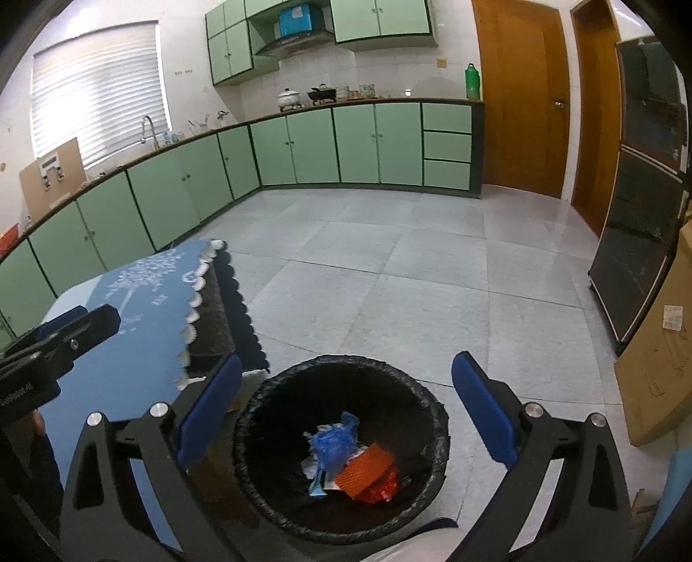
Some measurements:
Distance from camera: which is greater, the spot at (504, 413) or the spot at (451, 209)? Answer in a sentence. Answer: Of the spot at (504, 413) and the spot at (451, 209), the camera is farther from the spot at (451, 209).
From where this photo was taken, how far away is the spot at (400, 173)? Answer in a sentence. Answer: The depth of the spot at (400, 173) is 77 inches.
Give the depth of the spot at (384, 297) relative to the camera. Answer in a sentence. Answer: The z-distance from the camera to the spot at (384, 297) is 42 inches.
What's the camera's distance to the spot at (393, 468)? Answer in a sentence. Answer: The photo places the spot at (393, 468) at a depth of 18 inches.
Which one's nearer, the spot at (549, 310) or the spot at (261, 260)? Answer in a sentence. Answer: Between the spot at (549, 310) and the spot at (261, 260), the lens is nearest to the spot at (549, 310).
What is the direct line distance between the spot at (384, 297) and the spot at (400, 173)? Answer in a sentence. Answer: The spot at (384, 297) and the spot at (400, 173) sit about 52 inches from each other.
